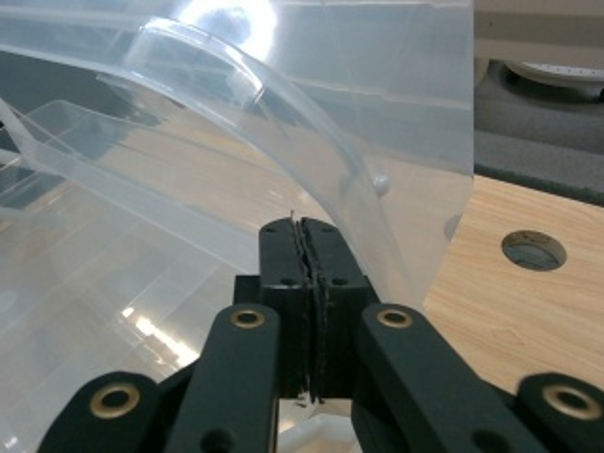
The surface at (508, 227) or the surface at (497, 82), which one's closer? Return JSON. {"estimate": "surface at (508, 227)"}
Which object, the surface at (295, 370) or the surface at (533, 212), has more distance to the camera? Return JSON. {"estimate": "surface at (533, 212)"}
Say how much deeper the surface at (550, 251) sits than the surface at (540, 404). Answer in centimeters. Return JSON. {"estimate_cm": 32.2}
